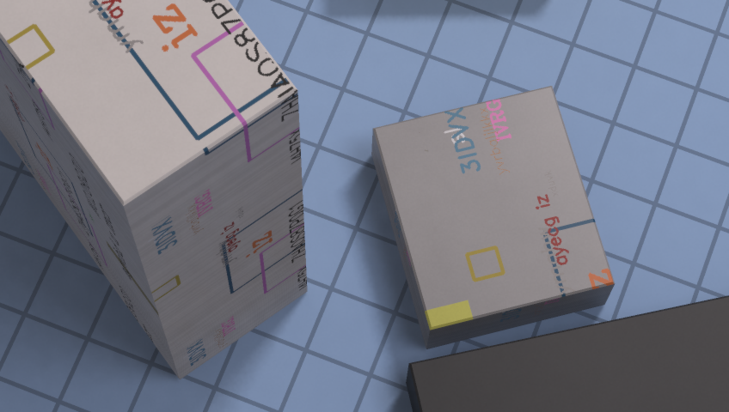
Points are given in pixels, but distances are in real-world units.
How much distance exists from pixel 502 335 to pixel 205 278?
0.486 feet

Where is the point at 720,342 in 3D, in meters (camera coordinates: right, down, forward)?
(0.134, 0.052, 0.712)

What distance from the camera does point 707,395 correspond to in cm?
70.5

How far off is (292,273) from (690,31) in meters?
0.20

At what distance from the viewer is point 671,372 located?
0.71 m

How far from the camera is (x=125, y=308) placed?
0.75 meters

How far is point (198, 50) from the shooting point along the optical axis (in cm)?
55.5

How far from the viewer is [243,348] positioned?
742 millimetres

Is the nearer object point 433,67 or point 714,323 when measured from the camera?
point 714,323

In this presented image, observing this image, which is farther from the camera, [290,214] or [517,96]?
[517,96]

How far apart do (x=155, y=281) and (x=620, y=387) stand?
192 mm

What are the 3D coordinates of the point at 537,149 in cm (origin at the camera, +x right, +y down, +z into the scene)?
(6.8, -2.2, 73.8)

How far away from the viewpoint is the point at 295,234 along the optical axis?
67.3 centimetres

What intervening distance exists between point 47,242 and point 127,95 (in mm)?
218

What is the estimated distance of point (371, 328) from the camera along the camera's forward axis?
745 millimetres

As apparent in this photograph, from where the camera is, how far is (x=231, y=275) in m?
0.66

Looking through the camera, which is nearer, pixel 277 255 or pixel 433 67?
pixel 277 255
